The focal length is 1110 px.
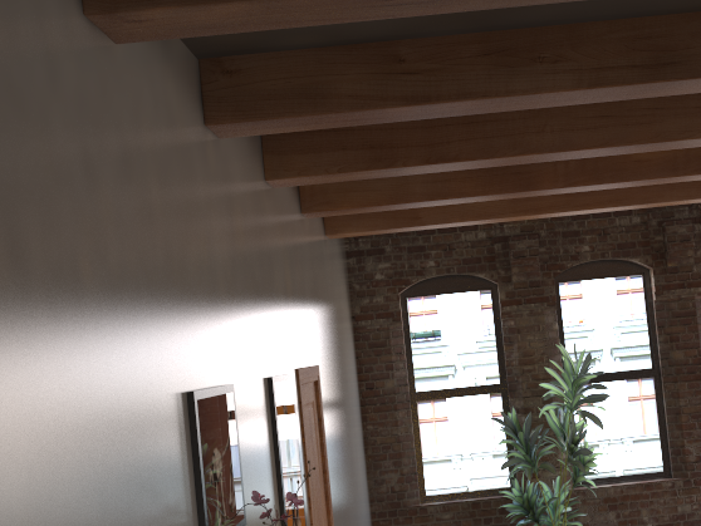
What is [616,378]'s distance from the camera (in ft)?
34.7

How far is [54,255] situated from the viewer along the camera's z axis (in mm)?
2609

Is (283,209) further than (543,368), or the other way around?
(543,368)

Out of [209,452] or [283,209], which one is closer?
[209,452]

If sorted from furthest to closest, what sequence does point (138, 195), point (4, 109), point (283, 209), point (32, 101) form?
1. point (283, 209)
2. point (138, 195)
3. point (32, 101)
4. point (4, 109)

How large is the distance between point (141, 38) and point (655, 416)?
836 cm

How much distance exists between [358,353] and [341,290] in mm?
1098

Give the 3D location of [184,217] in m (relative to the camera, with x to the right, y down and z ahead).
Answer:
(-0.57, -0.16, 3.96)

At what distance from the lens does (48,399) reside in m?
2.47

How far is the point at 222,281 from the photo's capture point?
4.54 meters

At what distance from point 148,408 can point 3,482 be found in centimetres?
107

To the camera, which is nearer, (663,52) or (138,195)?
(138,195)

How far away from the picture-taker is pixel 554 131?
5.83 metres

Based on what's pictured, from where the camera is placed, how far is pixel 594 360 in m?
10.6

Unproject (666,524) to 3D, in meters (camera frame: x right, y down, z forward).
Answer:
(3.00, 2.49, 10.30)

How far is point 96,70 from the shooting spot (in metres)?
3.10

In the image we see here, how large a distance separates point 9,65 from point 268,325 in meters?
3.20

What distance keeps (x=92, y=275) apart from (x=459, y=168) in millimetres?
3495

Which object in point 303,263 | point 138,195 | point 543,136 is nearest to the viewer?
point 138,195

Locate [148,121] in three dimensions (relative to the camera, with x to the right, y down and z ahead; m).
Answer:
(-0.63, -0.45, 3.62)

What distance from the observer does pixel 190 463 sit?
12.0 feet

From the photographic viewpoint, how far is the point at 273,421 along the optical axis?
5.35 m

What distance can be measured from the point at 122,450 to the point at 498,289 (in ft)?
26.2
